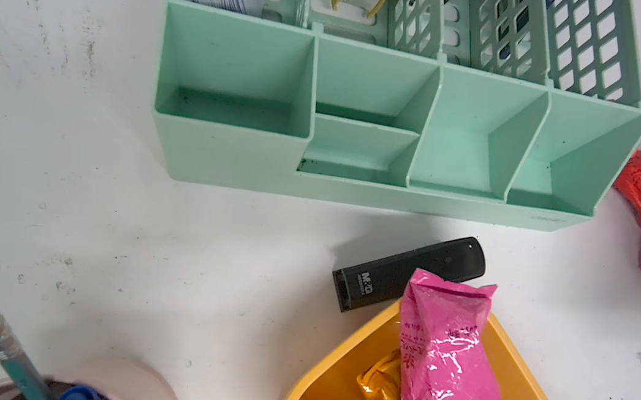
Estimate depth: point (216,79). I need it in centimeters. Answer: 29.5 centimeters or so.
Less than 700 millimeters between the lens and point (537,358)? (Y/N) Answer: Y
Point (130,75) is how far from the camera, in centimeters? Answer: Roughly 31.1 centimeters from the viewpoint.
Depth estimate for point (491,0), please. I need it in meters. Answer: Close to 0.370 meters.
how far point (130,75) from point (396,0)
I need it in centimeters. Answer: About 21.7 centimeters apart.
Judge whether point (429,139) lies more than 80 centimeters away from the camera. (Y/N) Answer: N
